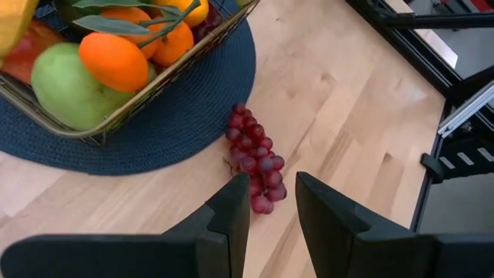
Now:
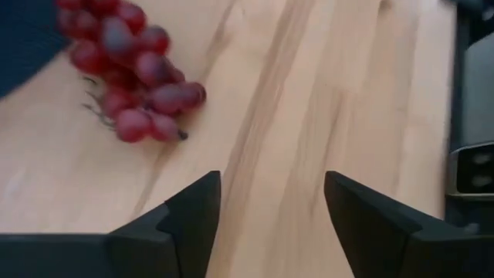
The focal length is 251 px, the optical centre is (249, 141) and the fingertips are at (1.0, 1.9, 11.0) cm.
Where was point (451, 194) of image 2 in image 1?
out of view
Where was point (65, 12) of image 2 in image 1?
[233, 130]
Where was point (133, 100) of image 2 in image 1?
[259, 190]
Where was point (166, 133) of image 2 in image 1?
[270, 210]
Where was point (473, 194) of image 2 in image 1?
out of view
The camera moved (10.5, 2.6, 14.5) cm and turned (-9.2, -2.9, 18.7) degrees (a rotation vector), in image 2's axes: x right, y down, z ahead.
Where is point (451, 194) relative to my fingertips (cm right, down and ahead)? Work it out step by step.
In image 1: out of view, so can't triangulate
Depth by eye ≈ 20.5 cm
Right of the camera ≈ 16.8 cm
Down from the camera ≈ 4.4 cm
Offset = (right, down, depth) − fingertips = (16.8, 4.4, 20.5) − (1.0, 1.9, 11.0) = (15.8, 2.5, 9.5) cm
Would closing now pinch that exact spot? no
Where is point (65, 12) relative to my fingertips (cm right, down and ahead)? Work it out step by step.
In image 1: (233, 130)
Lens distortion: small
With the camera's turn undone = (233, 130) rotated by (9.2, 2.9, -18.7) degrees = (236, 94)
Parallax in x = 236 − 65 = 171 px
Pixels from centre = 236 − 249 = -13 px
Depth = (focal length × move right − pixels from centre × move ahead) ÷ parallax = (251 × 10.5 − (-13) × 14.5) ÷ 171 = (2635.5 − (-188.5)) ÷ 171 = 2824 ÷ 171 = 16.5 cm
Right of the camera ≈ -12.3 cm
Down from the camera ≈ -8.6 cm
Offset = (right, down, depth) − fingertips = (-12.3, -8.6, 16.5) − (1.0, 1.9, 11.0) = (-13.3, -10.5, 5.5) cm
Would closing now pinch that exact spot? no
